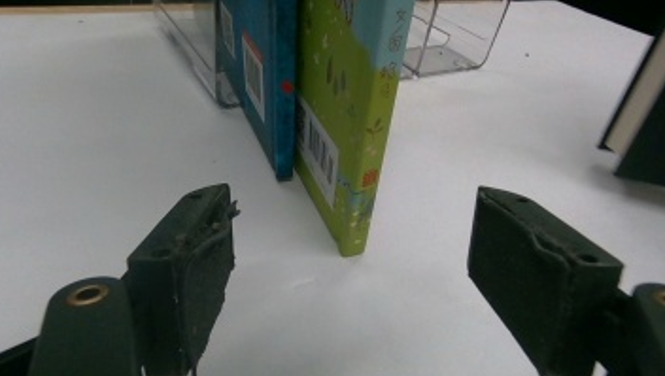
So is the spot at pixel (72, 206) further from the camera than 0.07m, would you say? yes
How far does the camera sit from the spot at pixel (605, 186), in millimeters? 247mm
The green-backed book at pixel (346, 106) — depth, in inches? 5.4in
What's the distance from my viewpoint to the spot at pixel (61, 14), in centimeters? 31.5cm
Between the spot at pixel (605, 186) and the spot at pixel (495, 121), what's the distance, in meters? 0.076m
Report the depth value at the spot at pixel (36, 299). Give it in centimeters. 13.2cm
